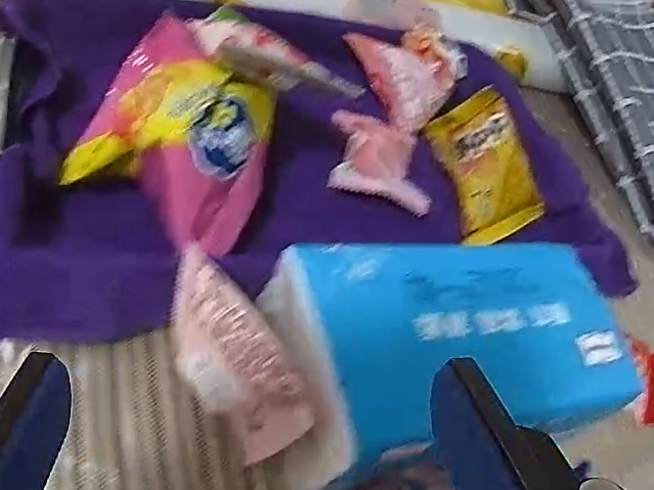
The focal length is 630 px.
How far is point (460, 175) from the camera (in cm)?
35.0
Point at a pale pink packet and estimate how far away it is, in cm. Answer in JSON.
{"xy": [235, 362], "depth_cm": 21.1}
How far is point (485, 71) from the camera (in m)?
0.442
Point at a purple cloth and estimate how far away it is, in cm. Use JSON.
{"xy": [42, 261], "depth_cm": 22.2}
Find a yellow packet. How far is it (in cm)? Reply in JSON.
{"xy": [474, 140], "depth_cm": 33.9}
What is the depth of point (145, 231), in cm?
28.7
